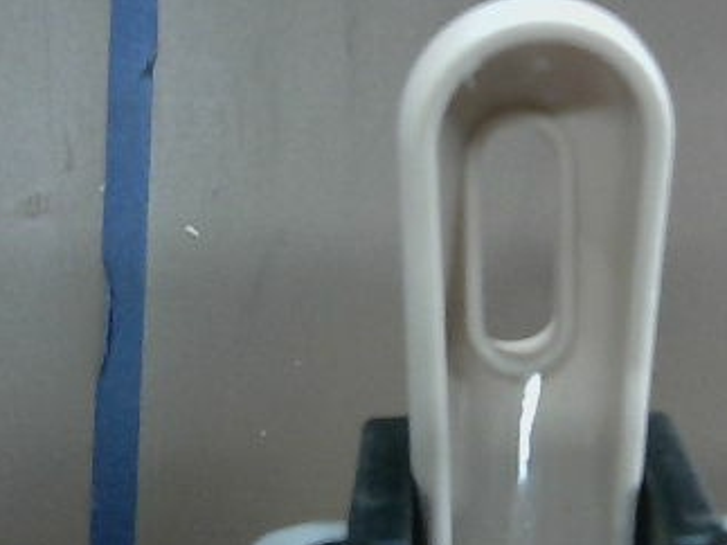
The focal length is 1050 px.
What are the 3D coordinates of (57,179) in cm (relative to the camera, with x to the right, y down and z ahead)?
(-6.8, -2.1, 24.1)

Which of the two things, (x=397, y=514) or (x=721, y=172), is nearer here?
(x=397, y=514)

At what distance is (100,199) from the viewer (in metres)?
0.241

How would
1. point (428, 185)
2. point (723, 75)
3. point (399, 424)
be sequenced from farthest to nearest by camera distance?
point (723, 75)
point (399, 424)
point (428, 185)

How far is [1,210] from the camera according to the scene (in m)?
0.241

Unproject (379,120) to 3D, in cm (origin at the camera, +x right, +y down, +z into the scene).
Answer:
(0.4, -3.5, 24.0)

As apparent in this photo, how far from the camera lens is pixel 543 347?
15.7 cm

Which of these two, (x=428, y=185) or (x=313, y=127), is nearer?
(x=428, y=185)

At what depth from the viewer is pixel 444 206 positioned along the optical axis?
14.1 cm

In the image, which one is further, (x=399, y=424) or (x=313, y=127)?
(x=313, y=127)

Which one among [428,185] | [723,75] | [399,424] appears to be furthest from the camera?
[723,75]

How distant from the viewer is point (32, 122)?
24.1 cm

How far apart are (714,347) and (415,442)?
0.123 meters

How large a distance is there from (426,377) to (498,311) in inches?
4.14

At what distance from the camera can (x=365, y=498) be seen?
5.16 inches

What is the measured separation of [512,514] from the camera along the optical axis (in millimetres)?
160

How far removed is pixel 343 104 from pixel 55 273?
0.244ft

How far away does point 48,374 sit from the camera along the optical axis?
0.241 metres

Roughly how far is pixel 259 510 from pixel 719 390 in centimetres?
10.7

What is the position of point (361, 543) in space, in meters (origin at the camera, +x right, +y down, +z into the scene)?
(0.000, 0.029, 0.117)

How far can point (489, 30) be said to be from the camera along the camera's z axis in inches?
4.88

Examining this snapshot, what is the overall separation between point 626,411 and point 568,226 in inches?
1.06
